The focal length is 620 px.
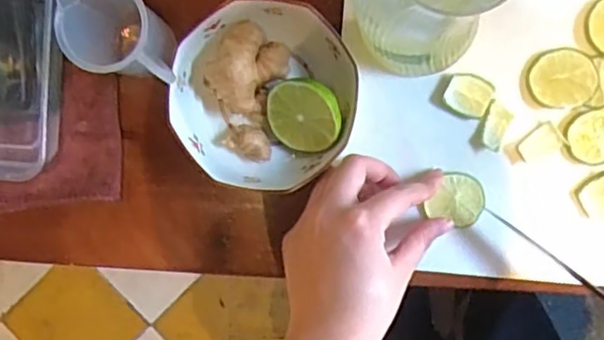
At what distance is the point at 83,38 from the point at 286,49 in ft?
0.42

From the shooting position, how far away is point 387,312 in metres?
0.36

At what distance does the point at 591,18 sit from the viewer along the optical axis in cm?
40.2

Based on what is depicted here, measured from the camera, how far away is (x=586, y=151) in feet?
1.32

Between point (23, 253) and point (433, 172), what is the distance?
29.7cm

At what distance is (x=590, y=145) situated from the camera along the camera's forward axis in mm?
401

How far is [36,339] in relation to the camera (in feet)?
3.99

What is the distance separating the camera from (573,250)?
41.0cm

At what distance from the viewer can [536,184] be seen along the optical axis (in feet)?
1.34

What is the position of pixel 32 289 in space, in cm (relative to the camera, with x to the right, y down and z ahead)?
(-53.0, 23.5, 122.1)

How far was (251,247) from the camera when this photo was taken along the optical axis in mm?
433

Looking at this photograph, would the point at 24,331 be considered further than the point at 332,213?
Yes

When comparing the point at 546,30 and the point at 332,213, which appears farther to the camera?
the point at 546,30

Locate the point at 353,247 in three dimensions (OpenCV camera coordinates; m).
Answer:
(0.029, 0.044, 0.350)

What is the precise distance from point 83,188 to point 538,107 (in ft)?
1.01

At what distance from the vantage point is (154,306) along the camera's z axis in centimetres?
117.8

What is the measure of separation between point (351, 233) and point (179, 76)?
0.15 meters

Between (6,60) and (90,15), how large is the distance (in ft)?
0.20

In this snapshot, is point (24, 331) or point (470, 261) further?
point (24, 331)

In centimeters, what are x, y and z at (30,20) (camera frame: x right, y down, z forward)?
(-18.0, -9.9, 40.8)

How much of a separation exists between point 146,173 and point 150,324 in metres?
0.82

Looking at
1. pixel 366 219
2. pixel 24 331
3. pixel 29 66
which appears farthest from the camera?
pixel 24 331

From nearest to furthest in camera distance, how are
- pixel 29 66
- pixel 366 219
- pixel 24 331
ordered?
pixel 366 219 < pixel 29 66 < pixel 24 331
